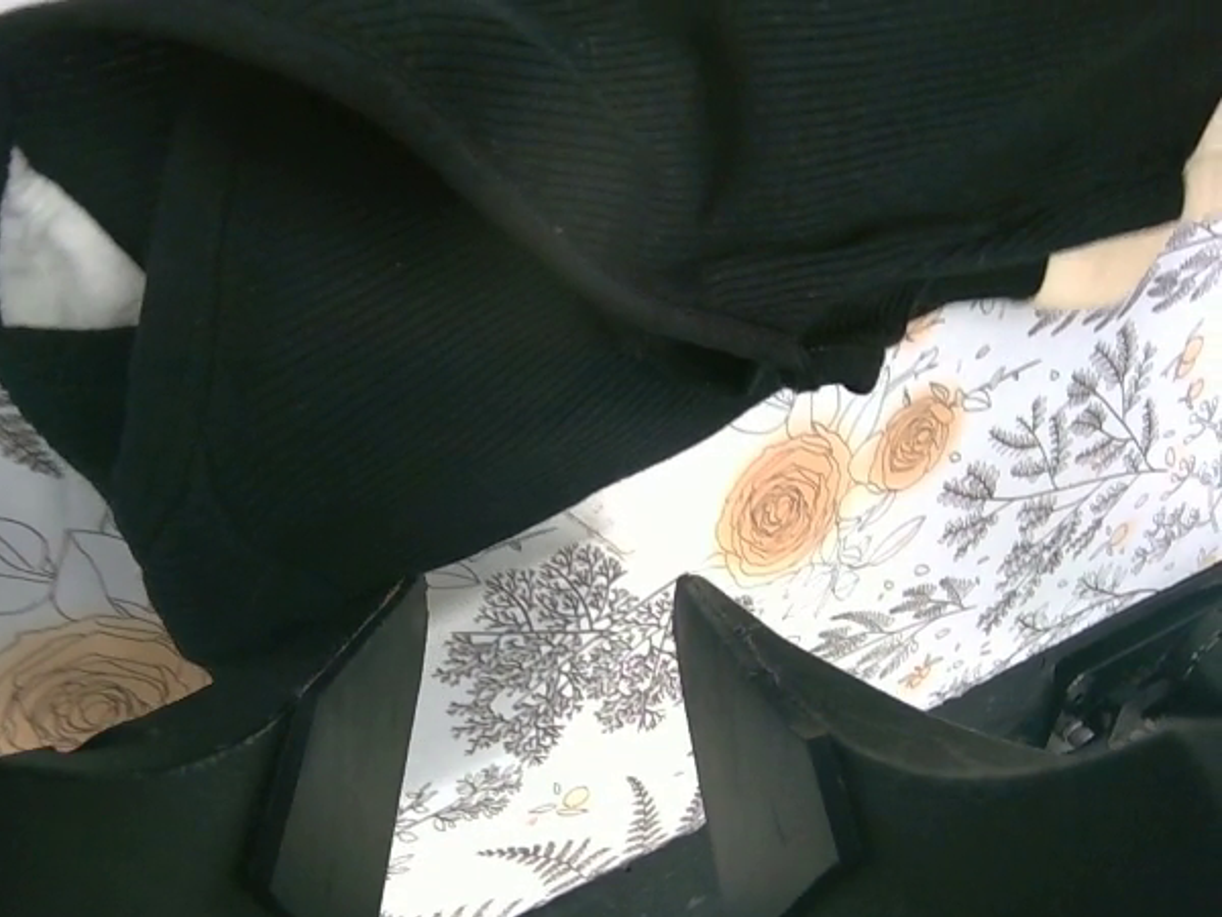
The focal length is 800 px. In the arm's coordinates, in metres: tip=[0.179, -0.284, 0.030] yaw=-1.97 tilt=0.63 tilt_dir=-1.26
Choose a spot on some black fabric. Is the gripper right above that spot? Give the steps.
Black fabric: at (477, 255)
Going straight down, the gripper lands at: (515, 559)
Offset right in the picture ≈ -0.010 m
Offset up in the picture ≈ 0.062 m
Picture right, in the arm's axes = (cos(yaw), sin(yaw)) = (cos(-1.97), sin(-1.97)) = (-0.389, -0.921)
Picture up, in the arm's axes = (-sin(yaw), cos(yaw)) = (0.921, -0.389)
Move = offset right × picture right + offset up × picture up = -0.010 × (-0.389, -0.921) + 0.062 × (0.921, -0.389) = (0.061, -0.015) m
New position = tip + move = (0.179, -0.284) + (0.061, -0.015) = (0.240, -0.299) m
Distance to move = √(0.061² + (-0.015)²) = 0.063 m
Lined up (within 0.02 m)? 0.063 ≥ 0.02, so no
